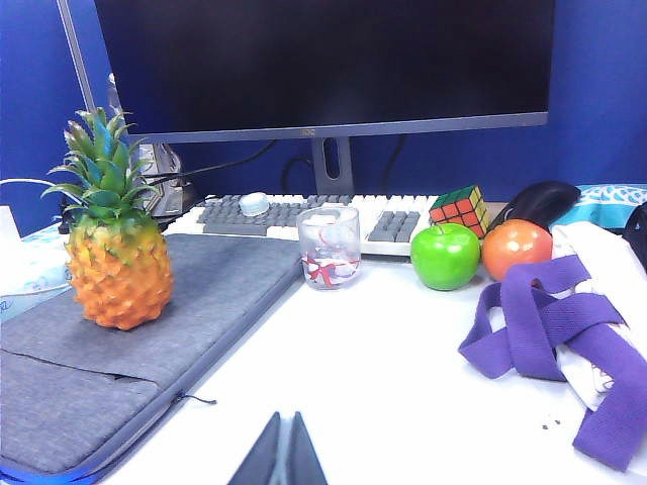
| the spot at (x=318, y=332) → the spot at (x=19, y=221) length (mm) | 647 |
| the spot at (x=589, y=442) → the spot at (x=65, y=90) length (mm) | 1006 |
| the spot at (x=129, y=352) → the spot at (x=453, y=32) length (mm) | 504 |
